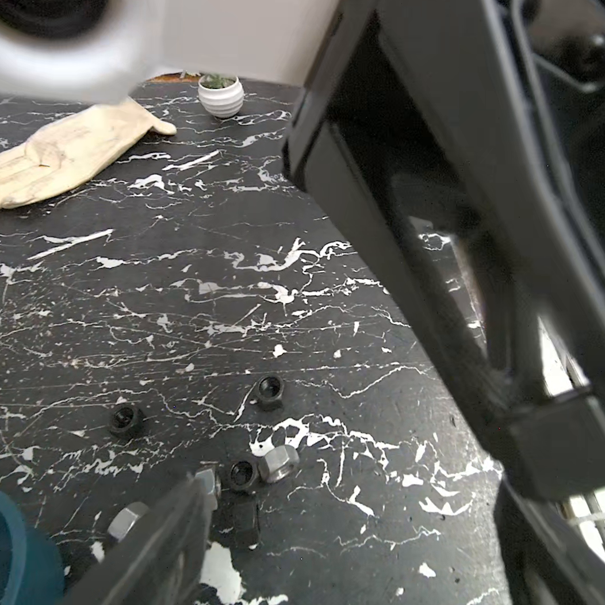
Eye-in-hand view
1. Straight-line distance, gripper fingertips to the loose nuts near <280, 464>?
1. 46.4 centimeters
2. 10.8 centimeters
3. 17.6 centimeters
4. 28.6 centimeters
3
2. Tell me the horizontal and vertical moves to align the end effector with the storage box near <18, 541>.
1. right: 16.5 centimeters and down: 10.5 centimeters
2. left: 16.5 centimeters and up: 10.5 centimeters
3. right: 16.5 centimeters and up: 10.5 centimeters
4. left: 16.5 centimeters and down: 10.5 centimeters
4
3. Still short of the storage box near <18, 541> after the jaws advance 2 centimeters straight ahead?
1. No
2. Yes
2
